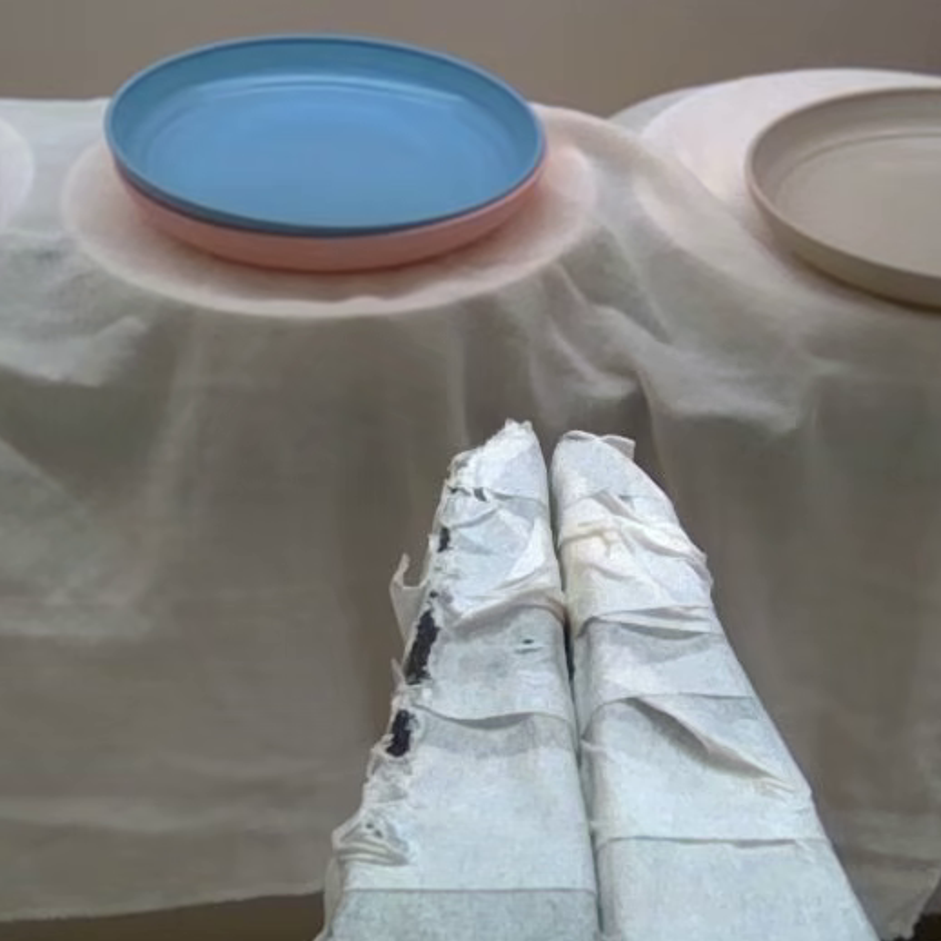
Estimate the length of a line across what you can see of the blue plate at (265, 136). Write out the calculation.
Real size ≈ 19.8 cm
Endpoints: (108, 136), (542, 136)
Size in the image = 542 − 108 = 434 px
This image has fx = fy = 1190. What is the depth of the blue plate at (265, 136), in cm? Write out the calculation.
Distance from the camera = focal length × real size ÷ size in the image = 1190 × 19.8 ÷ 434 = 54.3 cm
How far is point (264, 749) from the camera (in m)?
0.505
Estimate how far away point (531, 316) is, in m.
0.488
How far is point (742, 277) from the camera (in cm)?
50.6
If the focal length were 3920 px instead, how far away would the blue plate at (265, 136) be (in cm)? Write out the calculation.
Distance from the camera = focal length × real size ÷ size in the image = 3920 × 19.8 ÷ 434 = 178.8 cm
